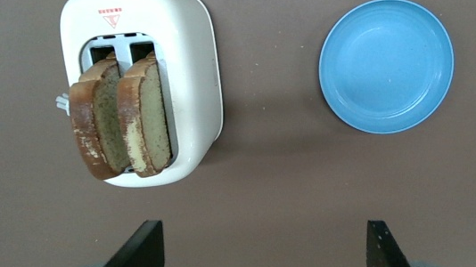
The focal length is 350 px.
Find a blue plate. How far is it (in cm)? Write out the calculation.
Position in the image: (387, 53)
Edge pixels: (319, 65), (453, 65)
Size in pixels = 453 − 319 = 134 px
Actual size ≈ 19.7 cm
Depth = focal length × actual size / size in pixels = 350 × 19.7 / 134 = 51.5 cm
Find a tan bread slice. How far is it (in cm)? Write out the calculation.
Position in the image: (94, 93)
Edge pixels: (91, 66), (104, 179)
Size in pixels = √((104 − 91)² + (179 − 66)²) = 114 px
Actual size ≈ 10.8 cm
Depth = focal length × actual size / size in pixels = 350 × 10.8 / 114 = 33.2 cm
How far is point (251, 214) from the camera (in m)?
0.573
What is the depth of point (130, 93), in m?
0.296
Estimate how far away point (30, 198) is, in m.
0.559
